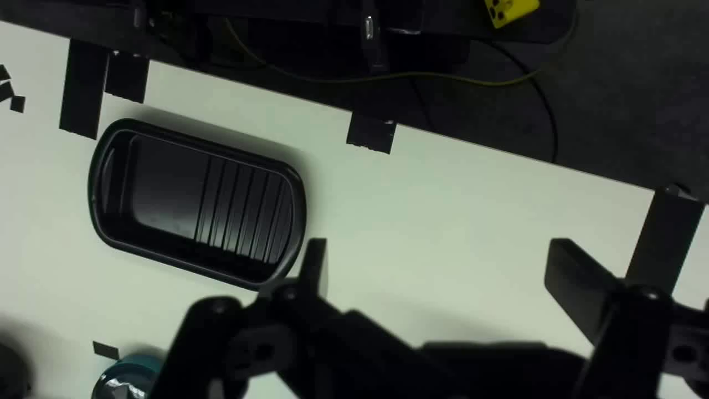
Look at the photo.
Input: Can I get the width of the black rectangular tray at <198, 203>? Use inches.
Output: 5.8 inches.
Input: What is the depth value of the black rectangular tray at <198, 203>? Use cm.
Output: 48.2 centimeters.
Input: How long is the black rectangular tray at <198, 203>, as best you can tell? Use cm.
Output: 25.6 centimeters.
